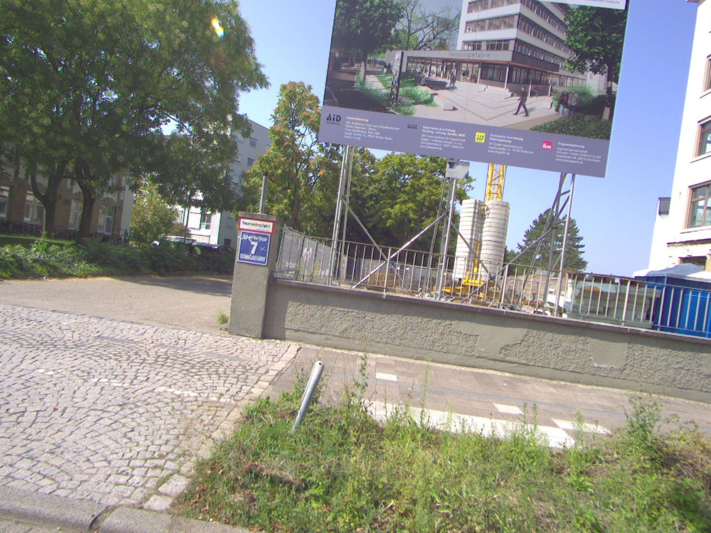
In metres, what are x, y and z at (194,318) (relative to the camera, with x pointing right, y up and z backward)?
(-2.99, -0.93, -8.08)

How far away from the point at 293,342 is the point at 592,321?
4.81 metres

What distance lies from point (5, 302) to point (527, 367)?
349 inches

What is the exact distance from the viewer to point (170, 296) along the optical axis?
1126 cm

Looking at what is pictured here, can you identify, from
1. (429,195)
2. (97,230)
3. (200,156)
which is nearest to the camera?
(200,156)

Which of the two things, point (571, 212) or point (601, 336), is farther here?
point (571, 212)

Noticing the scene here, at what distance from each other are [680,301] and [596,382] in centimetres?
264

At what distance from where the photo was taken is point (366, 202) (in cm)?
4475

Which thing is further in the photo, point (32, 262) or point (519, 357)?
point (32, 262)

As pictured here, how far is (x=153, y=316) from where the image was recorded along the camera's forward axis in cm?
781

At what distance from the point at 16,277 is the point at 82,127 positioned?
6.91m

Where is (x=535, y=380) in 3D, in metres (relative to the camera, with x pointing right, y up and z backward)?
(2.78, -1.70, -6.77)

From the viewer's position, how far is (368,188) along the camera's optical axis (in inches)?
1812

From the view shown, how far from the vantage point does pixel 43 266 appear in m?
11.0

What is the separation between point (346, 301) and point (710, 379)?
5844 mm

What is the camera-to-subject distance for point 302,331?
7.25 m

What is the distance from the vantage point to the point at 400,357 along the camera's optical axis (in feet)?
23.2

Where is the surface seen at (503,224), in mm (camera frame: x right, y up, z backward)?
(9422, 2602, -28066)

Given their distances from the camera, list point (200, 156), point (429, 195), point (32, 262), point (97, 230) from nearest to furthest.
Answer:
1. point (32, 262)
2. point (200, 156)
3. point (429, 195)
4. point (97, 230)

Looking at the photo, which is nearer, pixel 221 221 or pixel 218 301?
pixel 218 301

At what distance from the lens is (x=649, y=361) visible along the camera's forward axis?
695cm

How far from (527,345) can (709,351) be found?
2.79 meters

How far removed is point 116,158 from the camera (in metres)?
14.9
